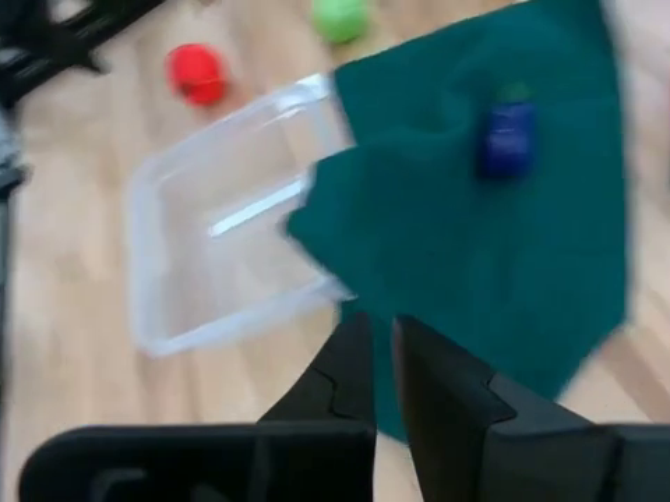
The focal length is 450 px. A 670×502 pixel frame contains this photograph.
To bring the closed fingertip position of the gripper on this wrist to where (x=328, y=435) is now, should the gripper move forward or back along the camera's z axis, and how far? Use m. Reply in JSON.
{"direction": "back", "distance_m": 0.073}

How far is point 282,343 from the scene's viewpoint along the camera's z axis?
1.086 feet

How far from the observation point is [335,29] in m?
0.420

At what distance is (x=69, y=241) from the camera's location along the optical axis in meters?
0.467

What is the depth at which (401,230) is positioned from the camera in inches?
10.03

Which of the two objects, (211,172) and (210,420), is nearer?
(210,420)

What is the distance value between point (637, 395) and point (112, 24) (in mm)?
705

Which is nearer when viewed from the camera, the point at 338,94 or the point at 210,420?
the point at 210,420

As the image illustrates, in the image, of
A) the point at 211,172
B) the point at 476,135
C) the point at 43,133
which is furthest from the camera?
the point at 43,133

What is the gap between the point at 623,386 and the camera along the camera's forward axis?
24.6 cm

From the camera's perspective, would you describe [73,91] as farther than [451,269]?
Yes

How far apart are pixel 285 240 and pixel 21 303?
29.7 centimetres

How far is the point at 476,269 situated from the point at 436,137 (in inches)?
3.51

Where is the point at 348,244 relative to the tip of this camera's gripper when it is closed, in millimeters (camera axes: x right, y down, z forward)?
(-3, -23, 116)

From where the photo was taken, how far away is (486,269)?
296mm

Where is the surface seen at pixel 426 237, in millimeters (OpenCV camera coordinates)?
(54, -8, 273)

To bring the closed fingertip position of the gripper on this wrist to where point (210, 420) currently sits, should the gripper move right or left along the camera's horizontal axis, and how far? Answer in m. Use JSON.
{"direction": "left", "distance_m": 0.100}

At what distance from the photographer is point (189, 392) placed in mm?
342

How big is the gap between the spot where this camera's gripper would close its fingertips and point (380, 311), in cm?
11.1

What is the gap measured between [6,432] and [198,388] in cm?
19.9

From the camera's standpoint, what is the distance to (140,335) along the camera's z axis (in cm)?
29.4

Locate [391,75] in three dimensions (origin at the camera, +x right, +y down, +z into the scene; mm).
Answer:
(49, -153, 398)

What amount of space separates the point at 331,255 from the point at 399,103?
0.210m

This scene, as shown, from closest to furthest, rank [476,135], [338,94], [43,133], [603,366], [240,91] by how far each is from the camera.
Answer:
[603,366] < [476,135] < [338,94] < [240,91] < [43,133]

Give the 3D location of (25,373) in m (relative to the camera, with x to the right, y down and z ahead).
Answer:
(-0.285, 0.113, 0.412)

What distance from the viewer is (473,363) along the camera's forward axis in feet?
0.259

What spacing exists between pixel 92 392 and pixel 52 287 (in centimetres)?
13.5
